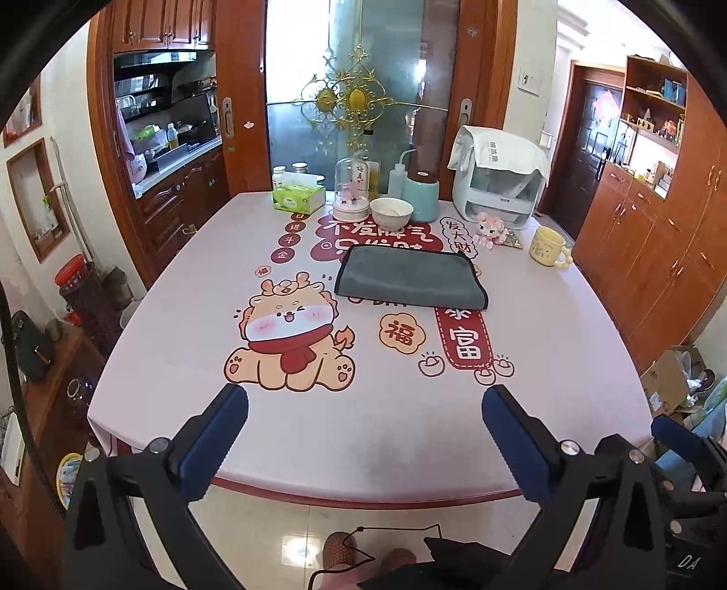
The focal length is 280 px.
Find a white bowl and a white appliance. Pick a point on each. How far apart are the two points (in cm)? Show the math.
White bowl: pixel (392, 213), depth ≈ 71.3 cm
White appliance: pixel (503, 173), depth ≈ 68.1 cm
Offset across the image ≈ 36.9 cm
Depth offset = 71.3 - 68.1 = 3.2 cm
Total distance = sqrt(offset across the image^2 + depth offset^2) = sqrt(36.9^2 + 3.2^2) = 37.0 cm
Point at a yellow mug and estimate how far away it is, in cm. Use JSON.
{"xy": [549, 244], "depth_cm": 61.9}
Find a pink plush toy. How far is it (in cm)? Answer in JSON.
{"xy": [493, 232], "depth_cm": 67.4}
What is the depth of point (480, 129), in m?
0.63
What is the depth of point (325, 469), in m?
0.31
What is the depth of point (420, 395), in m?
0.39
